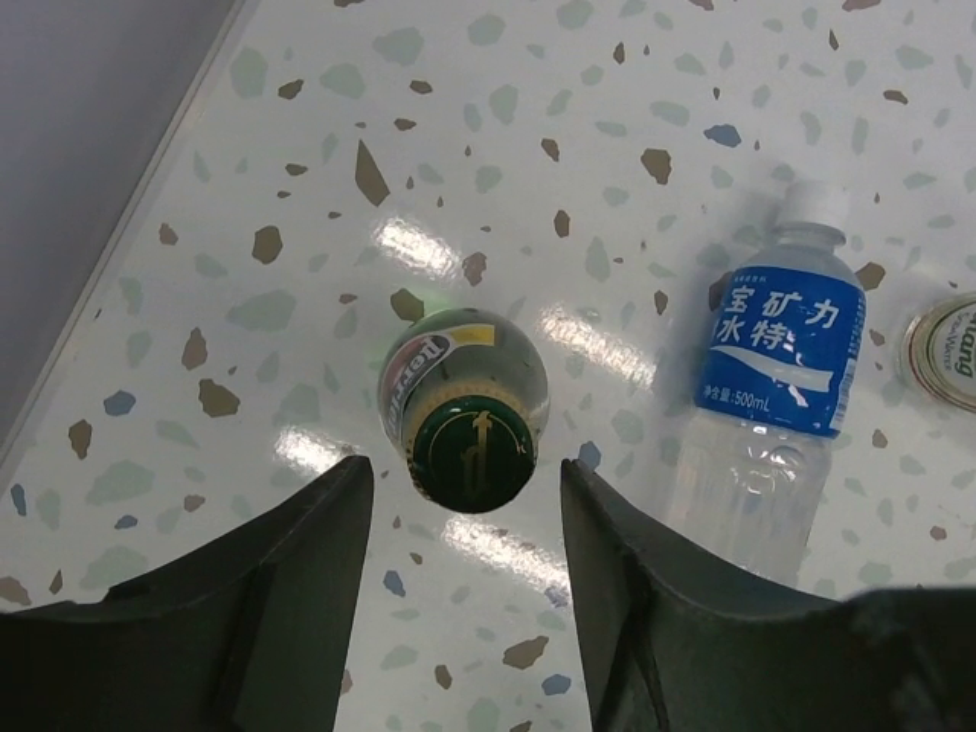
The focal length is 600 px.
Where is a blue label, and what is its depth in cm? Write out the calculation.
Position in the image: (781, 359)
Opposite edges: (766, 423), (801, 272)
Size in pixels = √((801 − 766)² + (423 − 272)²) = 155 px
Actual size ≈ 6.8 cm
Distance from the camera = focal length × actual size / size in pixels = 600 × 6.8 / 155 = 26.3 cm
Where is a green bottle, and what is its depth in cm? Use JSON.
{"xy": [462, 400], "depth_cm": 12.1}
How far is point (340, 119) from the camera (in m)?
0.29
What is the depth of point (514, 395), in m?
0.13
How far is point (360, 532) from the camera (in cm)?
13.3
